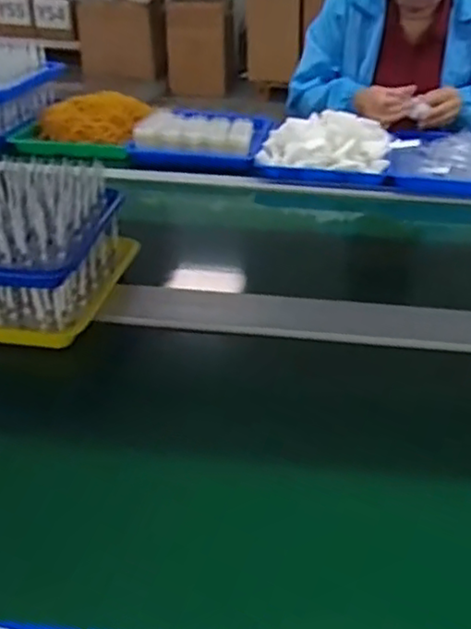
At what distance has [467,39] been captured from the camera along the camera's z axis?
1435 millimetres

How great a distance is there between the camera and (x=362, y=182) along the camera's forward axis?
1179 mm

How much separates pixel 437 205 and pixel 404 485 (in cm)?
63.0

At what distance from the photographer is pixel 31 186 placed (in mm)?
781

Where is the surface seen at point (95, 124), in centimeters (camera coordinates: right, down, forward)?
(-26.2, -35.7, 131.9)

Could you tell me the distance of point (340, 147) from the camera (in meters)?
1.194

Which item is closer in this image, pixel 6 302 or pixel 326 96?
pixel 6 302

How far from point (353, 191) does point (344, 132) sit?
103 millimetres

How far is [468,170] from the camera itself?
114.3 cm

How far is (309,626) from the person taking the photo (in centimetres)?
69.1

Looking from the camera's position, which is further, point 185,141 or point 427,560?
point 185,141

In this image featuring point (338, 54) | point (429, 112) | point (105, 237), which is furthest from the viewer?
point (338, 54)

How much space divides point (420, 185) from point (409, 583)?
686 millimetres

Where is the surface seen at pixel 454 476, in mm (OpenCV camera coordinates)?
(246, 182, 727)

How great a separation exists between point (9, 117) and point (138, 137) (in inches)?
12.68

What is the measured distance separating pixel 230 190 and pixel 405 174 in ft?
1.014

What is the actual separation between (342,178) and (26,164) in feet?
1.808

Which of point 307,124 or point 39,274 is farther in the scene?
point 307,124

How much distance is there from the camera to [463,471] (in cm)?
72.5

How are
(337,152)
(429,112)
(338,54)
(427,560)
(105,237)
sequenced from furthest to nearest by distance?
(338,54) > (429,112) > (337,152) > (105,237) > (427,560)

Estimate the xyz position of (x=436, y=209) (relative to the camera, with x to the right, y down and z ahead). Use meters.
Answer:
(0.367, -0.191, 1.216)

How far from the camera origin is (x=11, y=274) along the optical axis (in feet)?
2.312

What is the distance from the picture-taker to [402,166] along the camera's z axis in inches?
45.81
